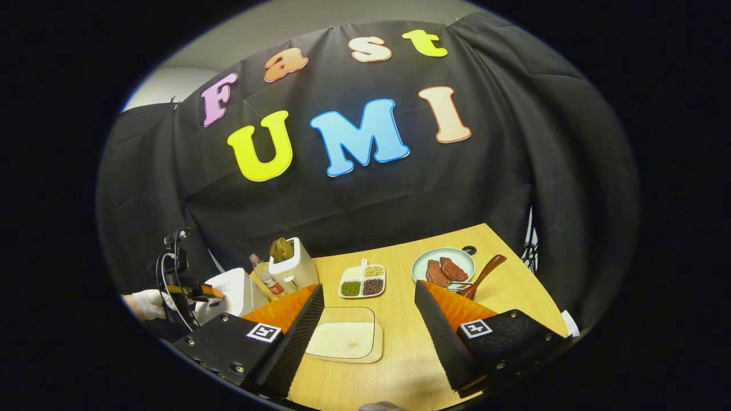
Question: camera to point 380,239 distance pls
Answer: 81.9 cm, roughly.

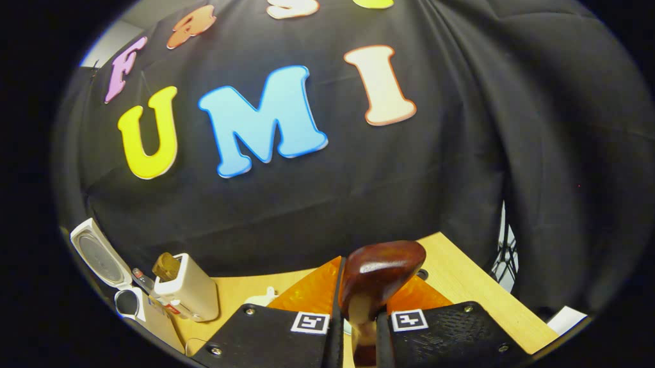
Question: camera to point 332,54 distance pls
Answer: 51.6 cm, roughly.

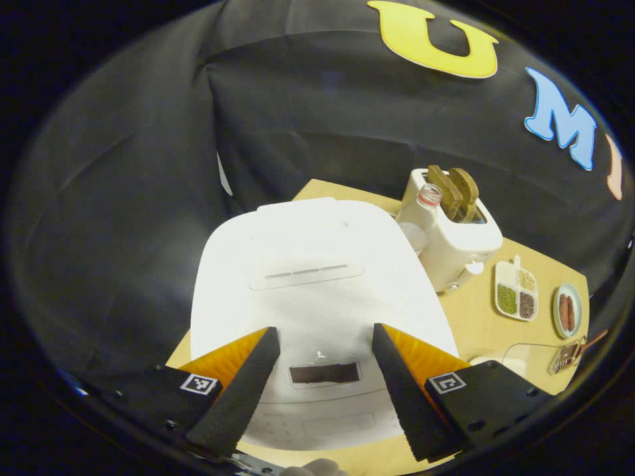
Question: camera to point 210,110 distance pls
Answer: 39.7 cm, roughly.

